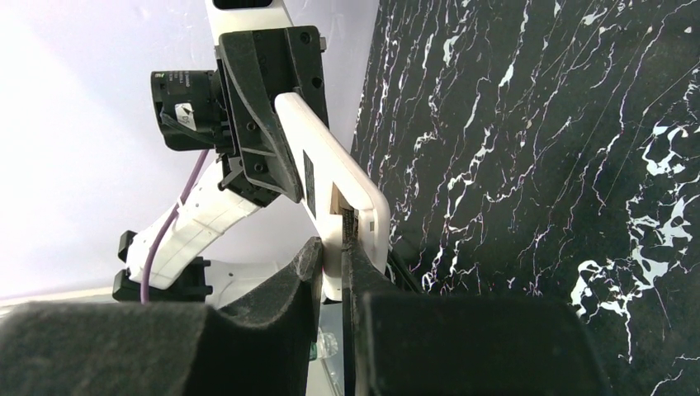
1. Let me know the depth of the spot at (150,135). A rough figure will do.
690 mm
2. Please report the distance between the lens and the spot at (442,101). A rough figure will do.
529 mm
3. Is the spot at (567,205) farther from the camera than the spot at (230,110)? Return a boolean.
true
